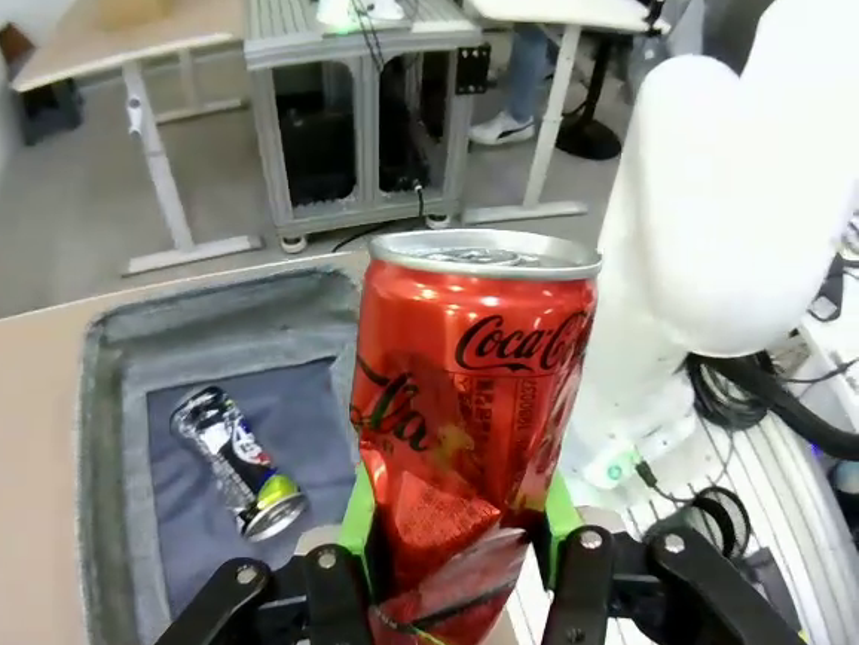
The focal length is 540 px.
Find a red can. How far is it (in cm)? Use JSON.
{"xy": [477, 318], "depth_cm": 9.4}
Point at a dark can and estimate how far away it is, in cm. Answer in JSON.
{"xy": [266, 501], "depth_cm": 34.7}
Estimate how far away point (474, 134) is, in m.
2.103
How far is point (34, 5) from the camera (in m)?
1.987
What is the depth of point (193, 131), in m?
2.189
